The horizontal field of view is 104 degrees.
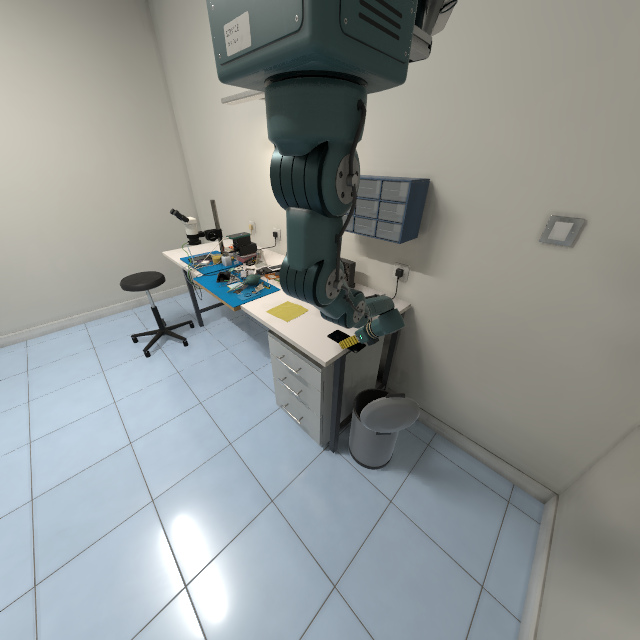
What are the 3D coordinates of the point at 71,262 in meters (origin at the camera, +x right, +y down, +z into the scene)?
(-2.220, -0.514, 2.229)

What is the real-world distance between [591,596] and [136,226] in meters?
3.526

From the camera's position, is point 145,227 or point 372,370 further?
point 145,227

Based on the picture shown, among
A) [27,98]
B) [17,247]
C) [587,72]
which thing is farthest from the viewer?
[17,247]

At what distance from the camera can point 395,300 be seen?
1.338 meters

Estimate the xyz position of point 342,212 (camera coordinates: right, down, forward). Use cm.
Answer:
(3.3, -16.0, 37.1)

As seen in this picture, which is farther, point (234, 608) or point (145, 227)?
point (145, 227)

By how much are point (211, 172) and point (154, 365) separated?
1.746 metres

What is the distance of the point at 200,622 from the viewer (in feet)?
2.885

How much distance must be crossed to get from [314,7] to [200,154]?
2652 millimetres

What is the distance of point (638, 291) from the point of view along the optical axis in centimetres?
75.3

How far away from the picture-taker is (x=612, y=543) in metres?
0.704

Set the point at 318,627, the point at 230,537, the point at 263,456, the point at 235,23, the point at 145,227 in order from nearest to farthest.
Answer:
the point at 235,23, the point at 318,627, the point at 230,537, the point at 263,456, the point at 145,227

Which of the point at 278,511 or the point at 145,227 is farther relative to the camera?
the point at 145,227

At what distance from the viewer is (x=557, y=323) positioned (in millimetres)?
917

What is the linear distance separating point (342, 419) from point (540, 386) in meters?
0.947

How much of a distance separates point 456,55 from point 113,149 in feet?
8.685

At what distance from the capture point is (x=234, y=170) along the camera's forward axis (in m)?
1.992

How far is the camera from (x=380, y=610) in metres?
0.908

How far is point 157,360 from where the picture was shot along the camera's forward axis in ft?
6.614

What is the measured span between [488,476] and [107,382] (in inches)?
98.55

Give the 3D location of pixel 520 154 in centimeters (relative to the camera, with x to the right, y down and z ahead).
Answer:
(66.0, -54.5, 82.1)

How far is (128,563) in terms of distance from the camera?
3.296 feet
